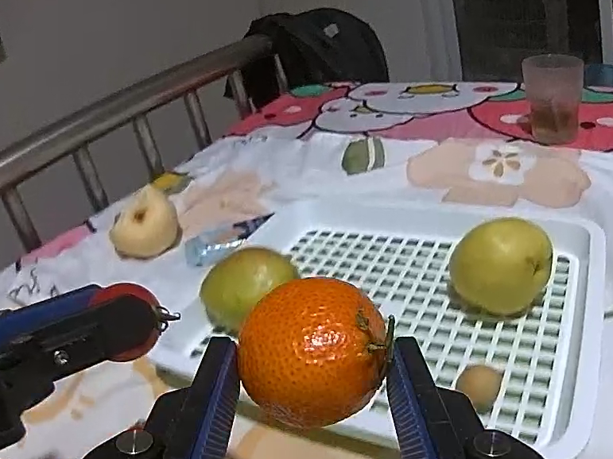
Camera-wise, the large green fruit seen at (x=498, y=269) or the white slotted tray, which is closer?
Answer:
the large green fruit
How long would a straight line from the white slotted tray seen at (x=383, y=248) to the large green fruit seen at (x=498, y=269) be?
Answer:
about 15.3cm
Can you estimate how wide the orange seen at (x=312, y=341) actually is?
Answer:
about 3.5cm
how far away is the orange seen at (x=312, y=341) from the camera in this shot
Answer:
about 10.7cm
